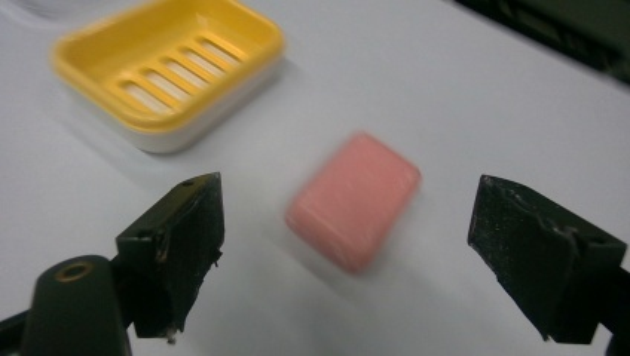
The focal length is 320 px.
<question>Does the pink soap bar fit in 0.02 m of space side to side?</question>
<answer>no</answer>
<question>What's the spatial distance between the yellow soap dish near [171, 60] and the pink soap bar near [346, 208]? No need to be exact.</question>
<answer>approx. 0.17 m</answer>
